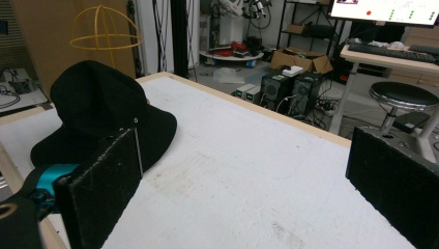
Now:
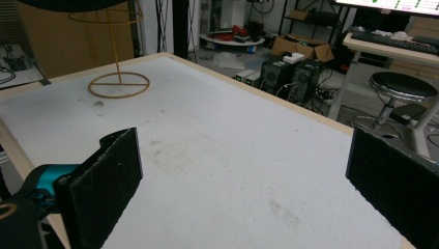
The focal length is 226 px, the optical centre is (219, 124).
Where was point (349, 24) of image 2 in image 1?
[345, 36]
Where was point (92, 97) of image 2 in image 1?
hidden
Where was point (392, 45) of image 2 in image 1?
[389, 55]
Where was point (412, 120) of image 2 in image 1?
[416, 129]
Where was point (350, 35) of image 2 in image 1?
[347, 47]
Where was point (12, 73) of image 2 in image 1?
[17, 96]
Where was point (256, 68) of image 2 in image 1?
[256, 82]
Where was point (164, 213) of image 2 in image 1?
[164, 240]
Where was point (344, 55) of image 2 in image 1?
[342, 66]
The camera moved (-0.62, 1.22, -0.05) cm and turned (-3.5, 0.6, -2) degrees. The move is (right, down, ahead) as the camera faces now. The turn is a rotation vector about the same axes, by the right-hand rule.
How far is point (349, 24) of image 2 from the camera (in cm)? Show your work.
Same point in image 1: (345, 36)
Lens distortion: small
Without the rotation = (345, 36) rotated by (3.5, -0.6, 2) degrees = (348, 25)
Disparity in x = 348 − 349 = -1 px, too small to triangulate
Estimated depth ≈ 275.9 cm
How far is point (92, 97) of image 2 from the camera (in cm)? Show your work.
Same point in image 1: hidden, so can't triangulate
Estimated depth ≈ 56.5 cm
